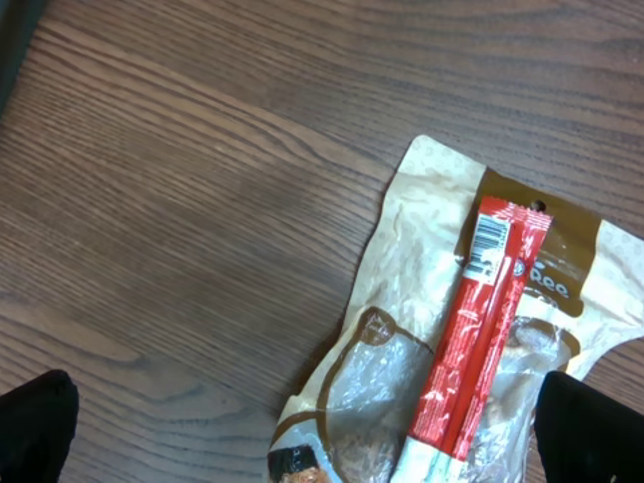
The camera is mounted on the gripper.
- Would nudging the camera rightward bring the packet at x=586, y=309 closer to the middle of the view?
(a) yes (b) no
- a
- Suppose the image is cut in two down the middle and only the left piece is saved. Is the packet at x=586, y=309 in the saved piece?
(a) yes (b) no
- b
